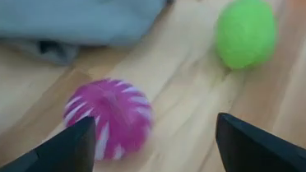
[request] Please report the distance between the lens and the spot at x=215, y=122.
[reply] 8.1 in
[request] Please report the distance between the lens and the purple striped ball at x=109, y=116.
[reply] 5.9 in
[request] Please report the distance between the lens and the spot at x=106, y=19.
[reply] 8.2 in
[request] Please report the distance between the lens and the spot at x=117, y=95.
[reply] 6.2 in
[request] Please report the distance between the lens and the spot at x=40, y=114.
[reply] 7.4 in
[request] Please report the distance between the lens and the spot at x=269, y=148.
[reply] 3.0 in
